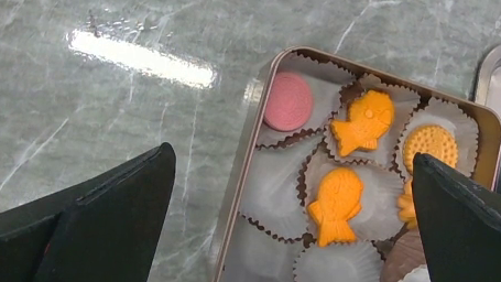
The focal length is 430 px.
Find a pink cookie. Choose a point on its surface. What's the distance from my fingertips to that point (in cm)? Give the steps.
Where the fingertips would meet: pixel (291, 160), depth ≈ 14.9 cm
Pink cookie: pixel (285, 100), depth ≈ 31.9 cm
Forward = object depth − fingertip depth = 31.9 − 14.9 = 17.0 cm
Right of the fingertips ≈ -1.1 cm
Down from the fingertips ≈ -2.3 cm
Distance = √(forward² + right² + down²) = √(17.0² + (-1.1)² + (-2.3)²) = 17.2 cm
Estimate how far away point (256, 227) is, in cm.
32.1
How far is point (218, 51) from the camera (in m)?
0.33
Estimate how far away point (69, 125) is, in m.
0.29
